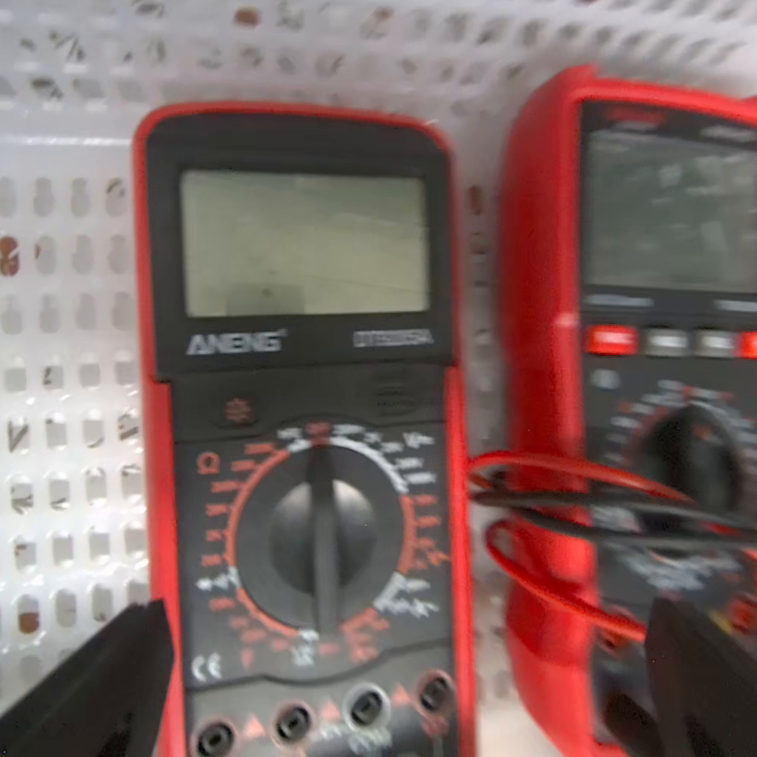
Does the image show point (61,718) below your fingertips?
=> Yes.
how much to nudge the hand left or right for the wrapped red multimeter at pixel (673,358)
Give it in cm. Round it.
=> Right: 7 cm.
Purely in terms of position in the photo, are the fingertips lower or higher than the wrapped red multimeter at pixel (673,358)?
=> Lower.
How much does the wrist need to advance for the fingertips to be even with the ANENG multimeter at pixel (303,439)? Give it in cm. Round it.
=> 4 cm.
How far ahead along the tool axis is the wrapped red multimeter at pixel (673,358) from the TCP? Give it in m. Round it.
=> 0.05 m.
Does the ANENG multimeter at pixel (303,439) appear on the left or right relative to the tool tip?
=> Left.
